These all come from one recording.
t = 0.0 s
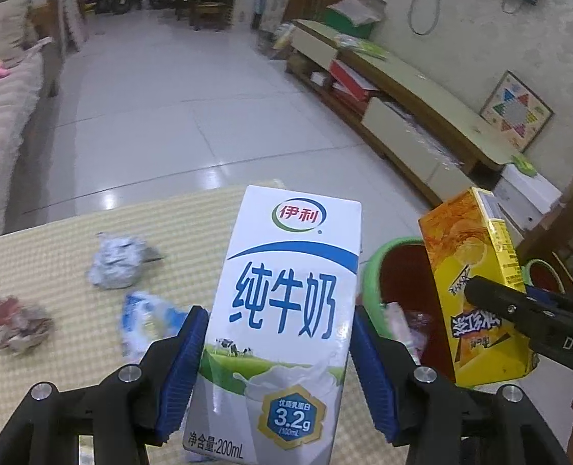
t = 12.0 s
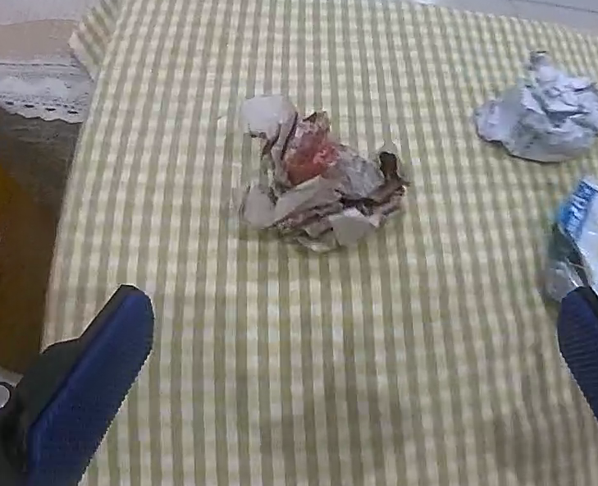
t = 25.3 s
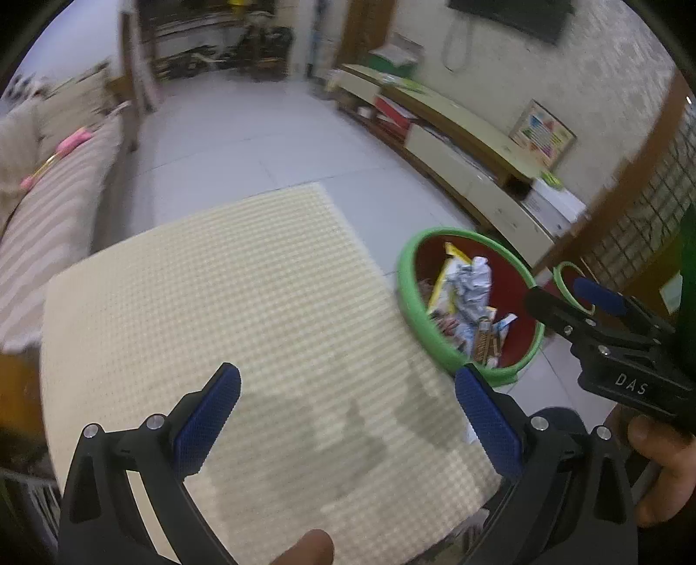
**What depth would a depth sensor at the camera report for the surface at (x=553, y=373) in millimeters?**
839 mm

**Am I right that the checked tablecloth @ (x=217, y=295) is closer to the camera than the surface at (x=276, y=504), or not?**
no

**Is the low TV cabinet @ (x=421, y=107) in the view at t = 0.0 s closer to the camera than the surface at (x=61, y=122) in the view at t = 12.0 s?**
no

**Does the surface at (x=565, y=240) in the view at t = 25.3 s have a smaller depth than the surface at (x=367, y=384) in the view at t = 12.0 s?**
no

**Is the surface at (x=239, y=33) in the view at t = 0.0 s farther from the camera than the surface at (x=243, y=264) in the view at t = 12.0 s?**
yes

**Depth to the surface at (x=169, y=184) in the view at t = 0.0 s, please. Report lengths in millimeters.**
1081 mm

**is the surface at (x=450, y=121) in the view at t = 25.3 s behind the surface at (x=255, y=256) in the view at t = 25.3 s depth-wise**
yes

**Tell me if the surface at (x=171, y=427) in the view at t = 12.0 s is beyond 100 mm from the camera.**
yes

